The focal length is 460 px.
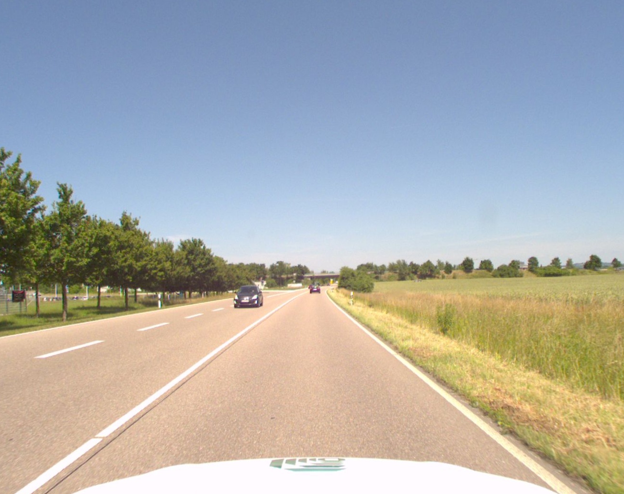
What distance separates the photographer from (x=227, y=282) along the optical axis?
77.5 meters

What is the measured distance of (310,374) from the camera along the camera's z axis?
766 cm

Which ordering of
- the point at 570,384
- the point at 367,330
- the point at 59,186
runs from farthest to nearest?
the point at 59,186, the point at 367,330, the point at 570,384

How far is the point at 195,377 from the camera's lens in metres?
7.51

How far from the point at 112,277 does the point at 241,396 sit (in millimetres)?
33977

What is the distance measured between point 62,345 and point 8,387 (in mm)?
5570

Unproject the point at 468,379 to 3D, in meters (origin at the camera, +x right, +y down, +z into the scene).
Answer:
(2.26, 1.91, 6.72)

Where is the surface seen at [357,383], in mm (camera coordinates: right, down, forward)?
(670, 2059, 6927)

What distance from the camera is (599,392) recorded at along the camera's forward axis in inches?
264

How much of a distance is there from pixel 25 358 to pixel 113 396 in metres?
4.81

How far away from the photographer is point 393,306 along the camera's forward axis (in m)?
23.7

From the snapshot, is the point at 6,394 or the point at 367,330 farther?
the point at 367,330

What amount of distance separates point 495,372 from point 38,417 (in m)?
6.37

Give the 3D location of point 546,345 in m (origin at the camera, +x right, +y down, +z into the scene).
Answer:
(4.60, 1.93, 9.16)

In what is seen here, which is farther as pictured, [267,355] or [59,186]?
[59,186]

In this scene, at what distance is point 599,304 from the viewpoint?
17.2m

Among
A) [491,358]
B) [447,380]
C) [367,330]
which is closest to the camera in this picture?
[447,380]

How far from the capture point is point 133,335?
14.5 metres

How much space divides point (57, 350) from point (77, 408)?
635cm

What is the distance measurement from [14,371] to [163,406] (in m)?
4.42

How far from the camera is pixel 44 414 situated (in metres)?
5.39

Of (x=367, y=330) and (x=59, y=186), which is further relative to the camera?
(x=59, y=186)

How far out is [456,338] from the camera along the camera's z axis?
1330 cm
